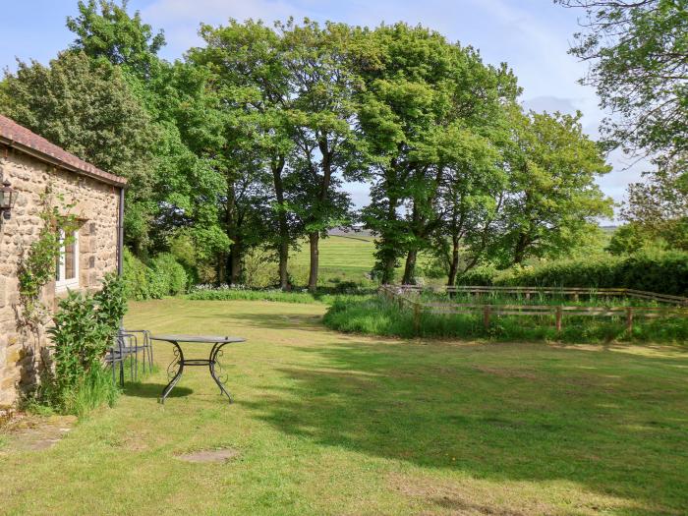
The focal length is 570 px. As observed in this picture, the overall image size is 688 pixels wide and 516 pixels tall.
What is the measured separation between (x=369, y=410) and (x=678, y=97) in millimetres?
9740

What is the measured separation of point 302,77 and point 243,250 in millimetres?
11123

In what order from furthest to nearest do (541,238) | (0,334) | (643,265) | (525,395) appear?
(541,238) → (643,265) → (525,395) → (0,334)

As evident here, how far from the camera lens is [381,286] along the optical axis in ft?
75.9

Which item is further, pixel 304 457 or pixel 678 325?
pixel 678 325

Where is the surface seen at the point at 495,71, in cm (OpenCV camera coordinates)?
(899, -1106, 3397)

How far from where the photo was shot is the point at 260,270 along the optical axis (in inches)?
1490

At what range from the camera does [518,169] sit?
1329 inches

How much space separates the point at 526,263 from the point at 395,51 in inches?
564

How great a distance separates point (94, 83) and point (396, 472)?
70.9 ft

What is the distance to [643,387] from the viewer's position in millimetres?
9273

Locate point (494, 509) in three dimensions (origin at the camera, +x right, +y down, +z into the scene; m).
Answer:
(1.18, 1.97, 4.50)

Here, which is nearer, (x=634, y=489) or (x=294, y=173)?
(x=634, y=489)

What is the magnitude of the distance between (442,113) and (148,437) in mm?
29514

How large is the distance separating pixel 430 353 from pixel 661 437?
664cm

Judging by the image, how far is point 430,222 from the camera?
3450 cm

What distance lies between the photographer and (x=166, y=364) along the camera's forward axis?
1084 cm

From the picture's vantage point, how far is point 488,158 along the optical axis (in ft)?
103

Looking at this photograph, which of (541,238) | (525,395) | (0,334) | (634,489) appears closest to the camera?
(634,489)

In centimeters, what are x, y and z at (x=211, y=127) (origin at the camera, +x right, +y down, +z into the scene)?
(-677, -670, 2938)

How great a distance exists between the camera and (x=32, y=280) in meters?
6.95

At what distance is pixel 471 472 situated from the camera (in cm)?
530

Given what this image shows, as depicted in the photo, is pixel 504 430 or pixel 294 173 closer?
pixel 504 430
